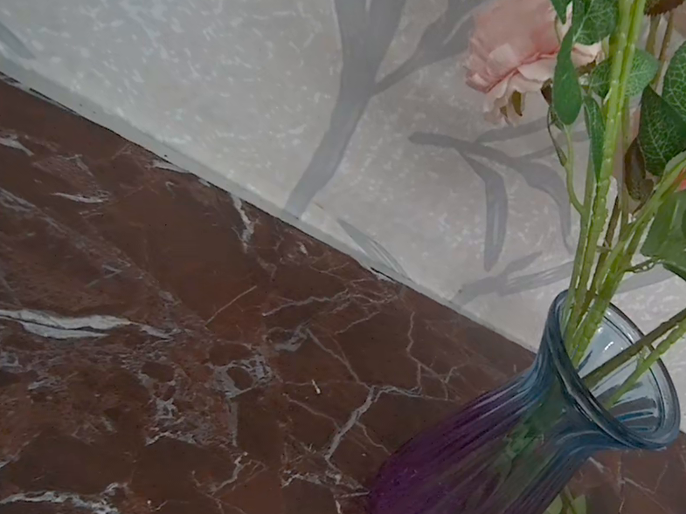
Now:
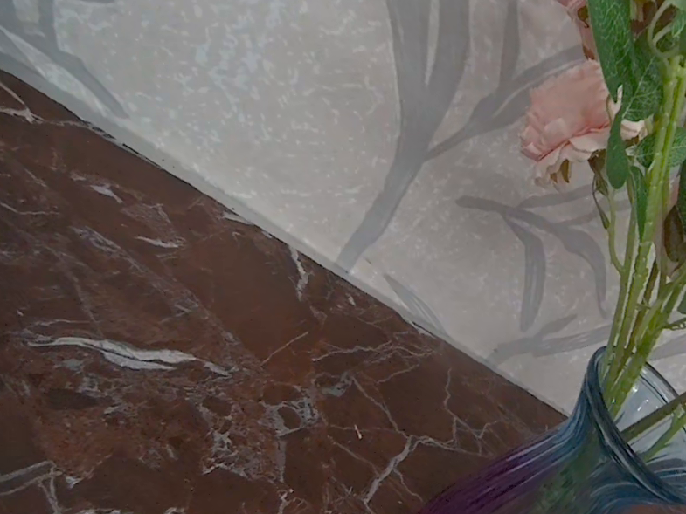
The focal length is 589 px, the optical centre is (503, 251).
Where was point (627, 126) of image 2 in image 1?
[581, 51]
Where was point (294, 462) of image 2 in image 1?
[247, 423]
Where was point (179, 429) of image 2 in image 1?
[116, 400]
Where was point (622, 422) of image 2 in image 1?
[586, 367]
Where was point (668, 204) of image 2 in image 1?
[629, 137]
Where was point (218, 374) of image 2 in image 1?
[157, 338]
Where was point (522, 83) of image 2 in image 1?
[473, 5]
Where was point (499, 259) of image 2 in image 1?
[458, 198]
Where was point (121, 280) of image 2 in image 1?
[38, 242]
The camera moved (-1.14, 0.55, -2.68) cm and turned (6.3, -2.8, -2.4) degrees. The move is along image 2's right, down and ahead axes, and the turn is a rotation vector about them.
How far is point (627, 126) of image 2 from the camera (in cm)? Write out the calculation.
In image 1: (581, 51)
Lens distortion: small, but non-square pixels can throw off triangulation
Depth by eye ≈ 26.1 cm
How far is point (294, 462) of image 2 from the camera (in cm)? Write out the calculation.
In image 1: (247, 423)
Lens distortion: small, but non-square pixels can throw off triangulation
Depth by eye ≈ 44.1 cm
